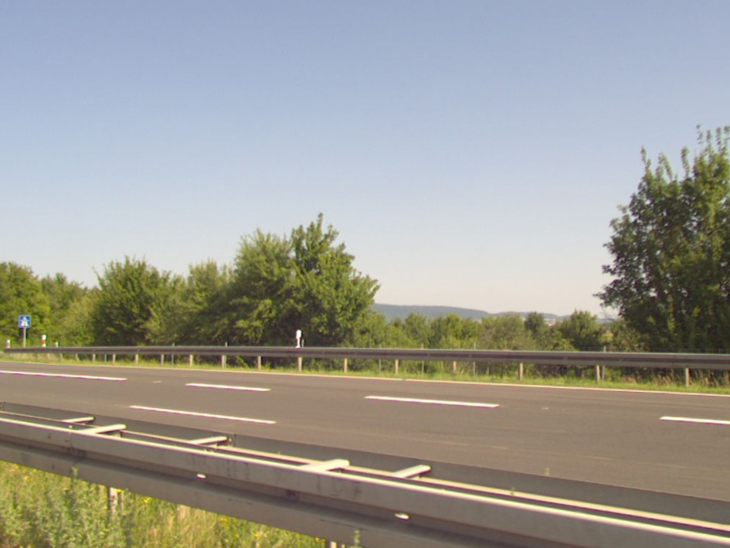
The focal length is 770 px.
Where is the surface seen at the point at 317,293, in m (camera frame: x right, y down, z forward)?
(-1.80, 0.73, 29.15)

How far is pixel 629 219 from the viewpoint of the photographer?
70.3 ft

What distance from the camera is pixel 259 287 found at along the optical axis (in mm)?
31577

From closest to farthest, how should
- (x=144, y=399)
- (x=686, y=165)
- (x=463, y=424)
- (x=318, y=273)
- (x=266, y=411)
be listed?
(x=463, y=424), (x=266, y=411), (x=144, y=399), (x=686, y=165), (x=318, y=273)

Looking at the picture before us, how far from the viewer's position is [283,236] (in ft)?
106

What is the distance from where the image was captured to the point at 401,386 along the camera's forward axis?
17875mm

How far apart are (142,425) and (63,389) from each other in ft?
24.3

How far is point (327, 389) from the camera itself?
17.5 metres

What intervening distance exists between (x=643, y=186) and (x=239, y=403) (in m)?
13.1

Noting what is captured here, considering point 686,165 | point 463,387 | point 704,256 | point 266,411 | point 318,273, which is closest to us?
point 266,411

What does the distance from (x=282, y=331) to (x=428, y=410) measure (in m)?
19.2

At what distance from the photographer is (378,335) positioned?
29179 millimetres

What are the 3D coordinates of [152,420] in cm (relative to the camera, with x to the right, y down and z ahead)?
(-358, 240, 1282)

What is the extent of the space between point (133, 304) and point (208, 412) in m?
28.7

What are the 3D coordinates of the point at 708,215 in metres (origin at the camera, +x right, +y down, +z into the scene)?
(8.84, -1.45, 20.05)

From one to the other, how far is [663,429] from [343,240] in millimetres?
23507

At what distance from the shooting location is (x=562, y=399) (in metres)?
14.2

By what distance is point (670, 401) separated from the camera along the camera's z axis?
1380cm

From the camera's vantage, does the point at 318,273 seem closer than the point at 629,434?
No

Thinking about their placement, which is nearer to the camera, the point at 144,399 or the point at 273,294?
the point at 144,399

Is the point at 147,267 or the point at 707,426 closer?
the point at 707,426

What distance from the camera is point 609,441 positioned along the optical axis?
980 centimetres

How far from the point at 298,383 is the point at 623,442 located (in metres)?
10.5
